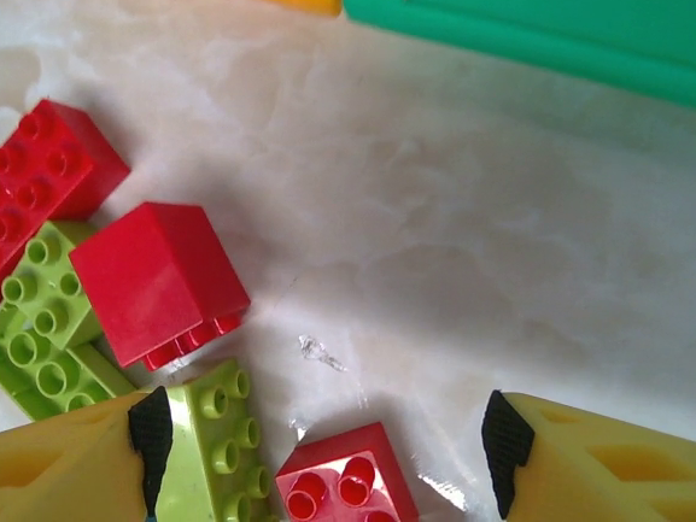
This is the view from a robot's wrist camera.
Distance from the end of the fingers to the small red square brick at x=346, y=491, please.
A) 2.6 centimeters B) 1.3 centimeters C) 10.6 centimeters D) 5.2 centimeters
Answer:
D
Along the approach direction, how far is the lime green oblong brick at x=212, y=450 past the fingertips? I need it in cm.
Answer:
2.7 centimeters
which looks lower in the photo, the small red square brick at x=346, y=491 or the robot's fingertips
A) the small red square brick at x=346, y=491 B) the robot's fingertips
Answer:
A
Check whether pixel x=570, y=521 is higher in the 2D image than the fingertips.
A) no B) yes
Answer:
A
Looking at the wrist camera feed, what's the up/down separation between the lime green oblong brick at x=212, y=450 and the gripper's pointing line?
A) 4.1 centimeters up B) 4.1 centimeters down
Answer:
B
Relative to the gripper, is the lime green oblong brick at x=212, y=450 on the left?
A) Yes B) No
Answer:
A
